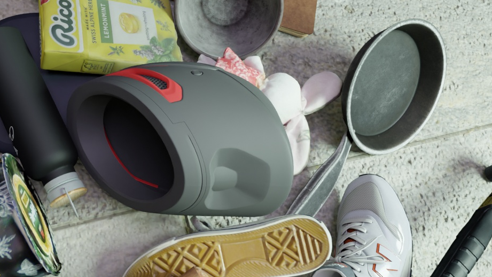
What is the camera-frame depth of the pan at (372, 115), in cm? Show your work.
Edge pixels: (395, 24), (311, 216)
True size across the line of sight ≈ 27.9 cm
Apparent size = sqrt((395 - 311)^2 + (216 - 24)^2) = 210 px
Focal length ≈ 490 px
Depth = focal length * true size / apparent size = 490 * 27.9 / 210 = 65.1 cm
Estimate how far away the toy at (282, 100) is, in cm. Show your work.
Edge pixels: (227, 47), (305, 165)
True size across the line of sight ≈ 18.7 cm
Apparent size = sqrt((305 - 227)^2 + (165 - 47)^2) = 141 px
Depth = focal length * true size / apparent size = 490 * 18.7 / 141 = 65.0 cm
